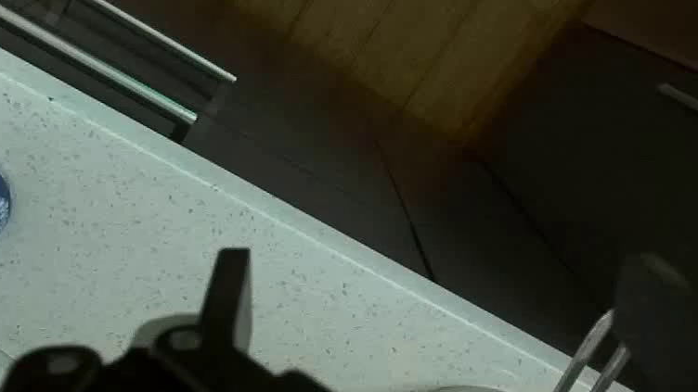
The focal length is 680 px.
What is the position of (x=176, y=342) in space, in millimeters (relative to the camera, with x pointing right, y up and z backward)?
(-29, -25, -112)

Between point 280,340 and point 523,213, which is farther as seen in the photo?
point 523,213

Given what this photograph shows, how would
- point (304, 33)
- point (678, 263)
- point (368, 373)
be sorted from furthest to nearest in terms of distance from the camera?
point (304, 33) > point (678, 263) > point (368, 373)

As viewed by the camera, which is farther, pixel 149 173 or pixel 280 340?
pixel 280 340

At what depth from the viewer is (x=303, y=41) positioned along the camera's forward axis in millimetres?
1289

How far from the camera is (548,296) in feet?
2.385

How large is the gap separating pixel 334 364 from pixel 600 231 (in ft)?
1.713

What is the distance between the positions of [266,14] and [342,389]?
92.3cm

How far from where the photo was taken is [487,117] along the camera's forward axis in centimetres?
137.6

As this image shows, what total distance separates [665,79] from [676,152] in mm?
150

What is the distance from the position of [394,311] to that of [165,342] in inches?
14.59

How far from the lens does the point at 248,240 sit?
1.442 ft

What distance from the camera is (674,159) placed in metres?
0.838

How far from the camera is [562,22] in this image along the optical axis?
4.339 ft

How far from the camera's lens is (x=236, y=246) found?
440 millimetres

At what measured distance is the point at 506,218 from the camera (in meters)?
0.984

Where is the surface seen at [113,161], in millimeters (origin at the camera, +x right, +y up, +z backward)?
(-143, 21, -405)

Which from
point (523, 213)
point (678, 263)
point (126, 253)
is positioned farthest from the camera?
point (523, 213)

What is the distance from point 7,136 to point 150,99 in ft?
0.334

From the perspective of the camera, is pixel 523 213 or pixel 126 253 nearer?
pixel 126 253

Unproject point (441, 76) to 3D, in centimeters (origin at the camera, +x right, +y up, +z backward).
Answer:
(17.7, 23.2, -133.7)

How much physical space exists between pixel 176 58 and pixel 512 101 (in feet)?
2.842

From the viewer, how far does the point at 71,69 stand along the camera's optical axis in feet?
1.472
